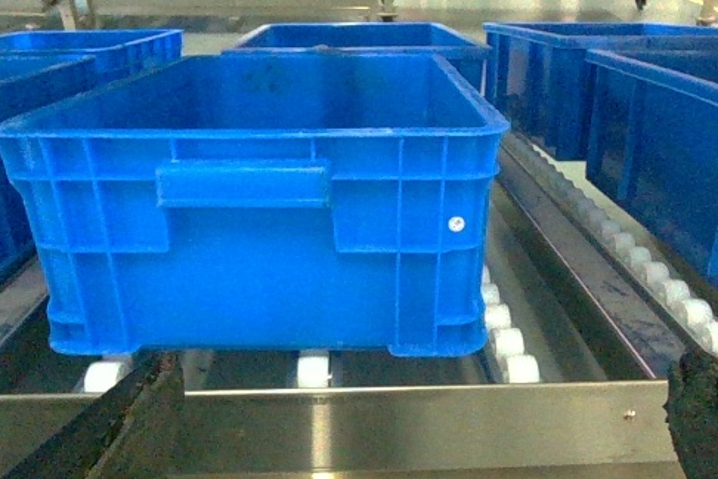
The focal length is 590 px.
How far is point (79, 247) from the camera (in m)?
0.38
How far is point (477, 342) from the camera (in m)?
0.41
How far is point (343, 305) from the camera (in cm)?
40.2
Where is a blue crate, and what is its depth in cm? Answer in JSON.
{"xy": [290, 182], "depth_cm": 34.8}
